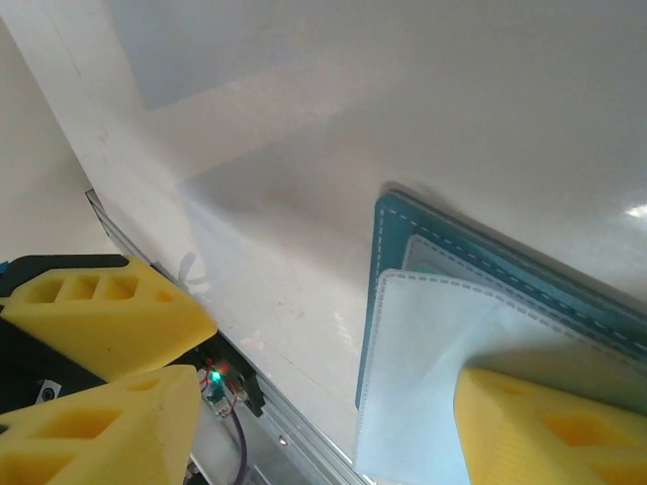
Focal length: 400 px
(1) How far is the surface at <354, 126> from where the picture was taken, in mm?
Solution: 92mm.
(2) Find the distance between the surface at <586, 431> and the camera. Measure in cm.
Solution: 6.9cm.
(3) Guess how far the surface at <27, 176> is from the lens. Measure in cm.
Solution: 50.2cm.
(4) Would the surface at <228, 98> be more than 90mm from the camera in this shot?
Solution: Yes.
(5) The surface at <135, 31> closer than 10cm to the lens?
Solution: No.
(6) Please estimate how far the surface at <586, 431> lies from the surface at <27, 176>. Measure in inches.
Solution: 24.2in.
